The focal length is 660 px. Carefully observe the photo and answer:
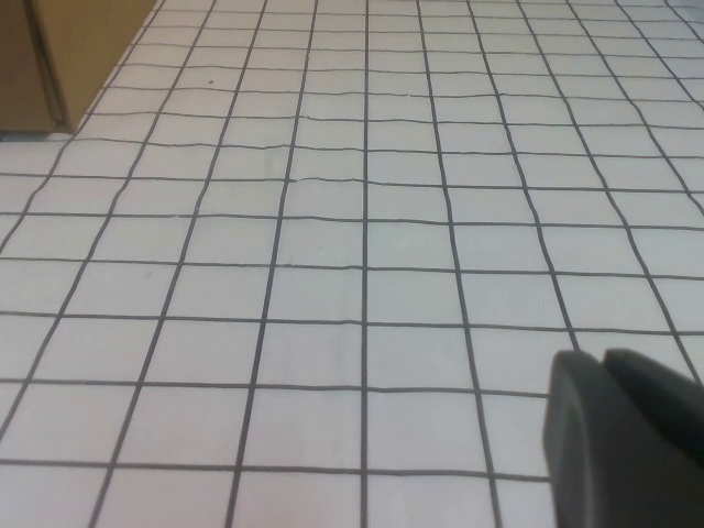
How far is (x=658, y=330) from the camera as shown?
310 millimetres

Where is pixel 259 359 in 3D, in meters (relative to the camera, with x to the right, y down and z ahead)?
(-0.037, 0.039, 0.294)

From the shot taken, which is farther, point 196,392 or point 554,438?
point 196,392

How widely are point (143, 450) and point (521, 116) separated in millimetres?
336

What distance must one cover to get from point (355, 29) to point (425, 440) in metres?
0.42

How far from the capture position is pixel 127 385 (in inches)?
11.13

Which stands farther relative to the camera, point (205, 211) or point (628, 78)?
point (628, 78)

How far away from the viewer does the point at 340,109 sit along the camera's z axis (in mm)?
469

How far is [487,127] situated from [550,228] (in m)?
0.11

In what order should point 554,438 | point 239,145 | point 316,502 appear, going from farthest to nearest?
1. point 239,145
2. point 316,502
3. point 554,438

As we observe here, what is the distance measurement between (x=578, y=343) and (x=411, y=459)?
10.1 centimetres

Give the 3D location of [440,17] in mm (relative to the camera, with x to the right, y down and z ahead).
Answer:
(87, -228, 599)

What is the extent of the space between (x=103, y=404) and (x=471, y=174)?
249 mm

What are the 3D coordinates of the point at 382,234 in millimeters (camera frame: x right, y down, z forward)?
(21, -20, 361)

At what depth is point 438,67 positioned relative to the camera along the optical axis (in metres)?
0.52

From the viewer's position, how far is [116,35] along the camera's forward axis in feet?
1.70

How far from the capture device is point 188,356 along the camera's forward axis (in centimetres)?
29.5

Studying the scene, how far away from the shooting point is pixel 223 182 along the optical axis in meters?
0.40

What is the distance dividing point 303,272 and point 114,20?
0.30 meters

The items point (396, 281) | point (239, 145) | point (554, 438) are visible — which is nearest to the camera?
point (554, 438)

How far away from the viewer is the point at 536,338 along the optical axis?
1.002 feet

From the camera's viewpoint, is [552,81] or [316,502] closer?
[316,502]

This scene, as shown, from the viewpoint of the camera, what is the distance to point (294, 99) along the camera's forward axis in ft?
1.57
